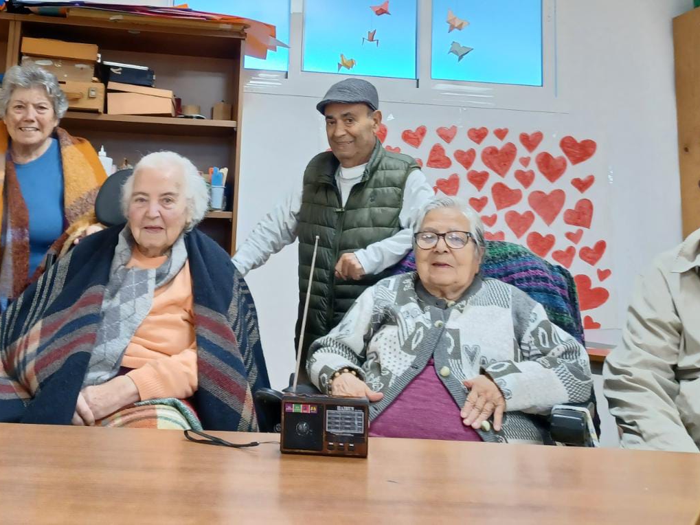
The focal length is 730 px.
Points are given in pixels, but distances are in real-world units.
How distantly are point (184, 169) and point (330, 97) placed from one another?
69cm

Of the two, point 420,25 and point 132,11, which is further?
point 420,25

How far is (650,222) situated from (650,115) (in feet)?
2.03

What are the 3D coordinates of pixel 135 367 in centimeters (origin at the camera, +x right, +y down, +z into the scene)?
(-56, 27, 188)

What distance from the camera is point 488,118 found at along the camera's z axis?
13.4ft

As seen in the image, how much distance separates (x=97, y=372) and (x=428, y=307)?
90 centimetres

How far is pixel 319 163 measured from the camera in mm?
2732

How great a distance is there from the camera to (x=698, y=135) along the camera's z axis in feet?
13.7

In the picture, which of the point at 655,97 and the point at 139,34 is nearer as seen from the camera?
the point at 139,34

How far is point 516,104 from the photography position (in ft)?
13.5

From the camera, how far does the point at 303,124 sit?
12.7 ft

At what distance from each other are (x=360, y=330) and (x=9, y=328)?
0.95m

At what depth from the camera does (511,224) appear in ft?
13.3

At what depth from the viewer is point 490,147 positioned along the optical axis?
4056mm

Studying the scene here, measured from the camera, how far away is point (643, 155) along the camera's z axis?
14.0 feet

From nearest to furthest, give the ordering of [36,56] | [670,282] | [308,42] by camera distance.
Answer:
[670,282], [36,56], [308,42]

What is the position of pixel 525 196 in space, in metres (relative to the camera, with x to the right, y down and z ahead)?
(0.96, -0.36, 4.06)

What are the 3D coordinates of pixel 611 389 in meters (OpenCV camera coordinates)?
(0.62, 0.30, 1.77)

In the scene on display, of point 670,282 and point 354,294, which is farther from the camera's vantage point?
point 354,294

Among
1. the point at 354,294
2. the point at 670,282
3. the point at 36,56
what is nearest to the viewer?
the point at 670,282

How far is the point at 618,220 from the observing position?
4182 millimetres

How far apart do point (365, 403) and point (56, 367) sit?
0.97 metres

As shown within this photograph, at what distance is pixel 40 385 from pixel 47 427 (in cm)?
56
